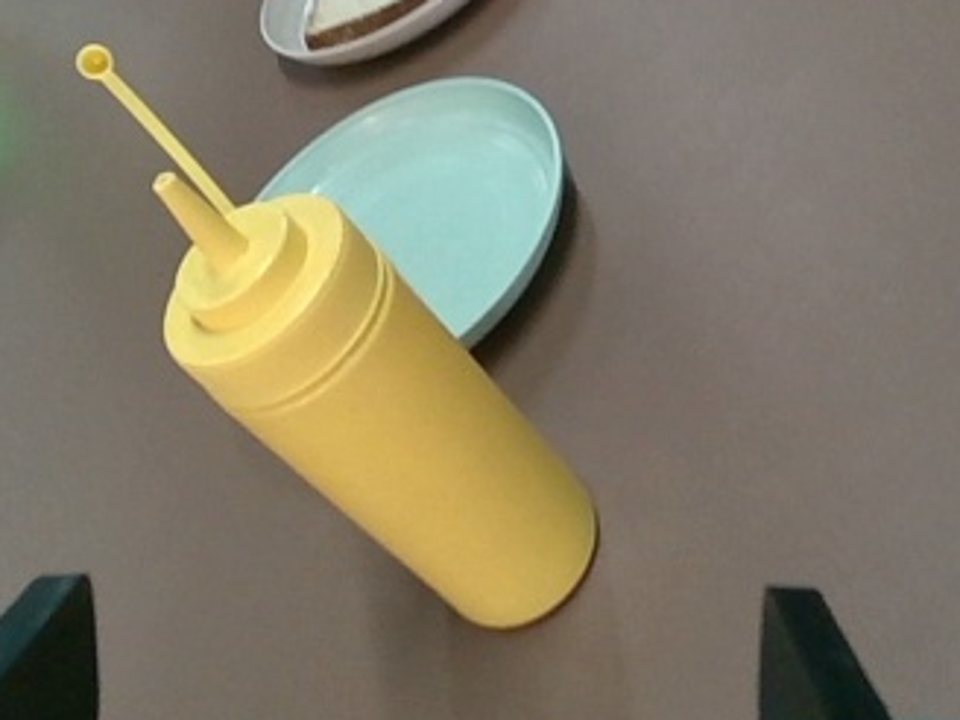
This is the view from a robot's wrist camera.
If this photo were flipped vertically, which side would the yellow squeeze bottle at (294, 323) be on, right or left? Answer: left
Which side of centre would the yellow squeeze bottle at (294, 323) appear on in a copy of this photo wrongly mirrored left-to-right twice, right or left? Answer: left
